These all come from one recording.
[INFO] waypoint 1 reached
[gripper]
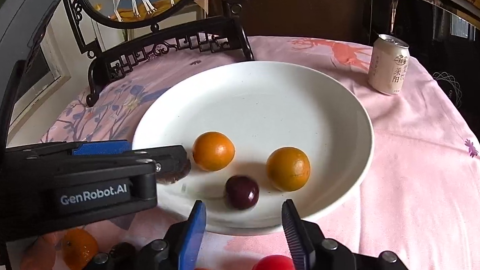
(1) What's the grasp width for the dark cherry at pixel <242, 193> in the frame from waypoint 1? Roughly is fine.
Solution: Approx. 3cm
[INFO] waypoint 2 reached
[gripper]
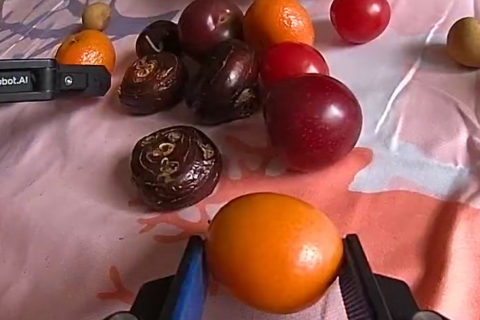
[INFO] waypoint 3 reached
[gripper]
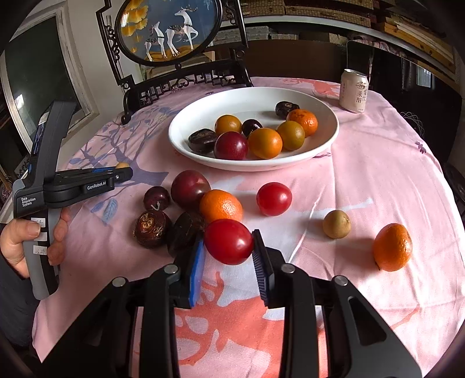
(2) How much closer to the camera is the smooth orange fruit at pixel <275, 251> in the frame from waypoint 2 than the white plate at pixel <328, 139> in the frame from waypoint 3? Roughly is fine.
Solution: 8cm
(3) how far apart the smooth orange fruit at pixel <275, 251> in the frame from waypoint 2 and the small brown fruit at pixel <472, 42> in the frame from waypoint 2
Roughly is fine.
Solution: Approx. 14cm
